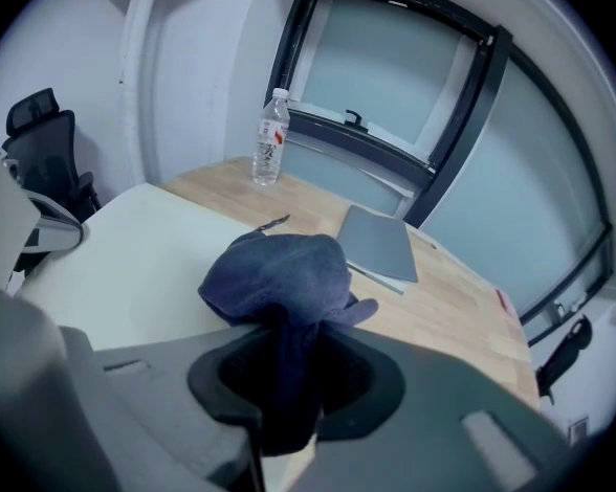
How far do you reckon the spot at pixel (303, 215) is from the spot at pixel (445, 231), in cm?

Roughly 86.2 centimeters

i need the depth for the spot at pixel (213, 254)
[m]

Roughly 0.132 meters

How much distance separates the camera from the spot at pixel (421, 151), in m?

Roughly 0.603 meters

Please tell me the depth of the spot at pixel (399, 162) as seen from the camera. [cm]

Roughly 63.2 centimeters

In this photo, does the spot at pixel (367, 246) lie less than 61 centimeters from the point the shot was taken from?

Yes

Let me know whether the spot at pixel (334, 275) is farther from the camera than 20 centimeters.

No

